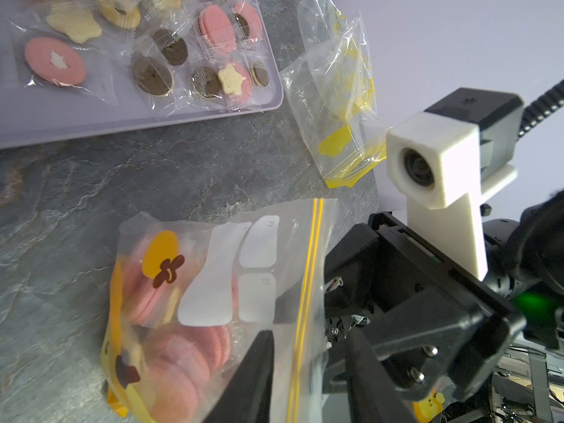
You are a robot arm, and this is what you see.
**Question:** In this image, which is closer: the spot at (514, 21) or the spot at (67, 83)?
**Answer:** the spot at (67, 83)

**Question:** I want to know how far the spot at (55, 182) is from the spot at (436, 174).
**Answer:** 247 millimeters

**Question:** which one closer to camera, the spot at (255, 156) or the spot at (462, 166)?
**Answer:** the spot at (462, 166)

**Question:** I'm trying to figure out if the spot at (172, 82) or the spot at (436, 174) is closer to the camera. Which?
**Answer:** the spot at (436, 174)

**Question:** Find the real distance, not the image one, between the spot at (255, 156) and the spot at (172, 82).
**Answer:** 120 millimeters

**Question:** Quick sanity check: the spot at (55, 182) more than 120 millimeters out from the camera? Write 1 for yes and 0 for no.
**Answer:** 1

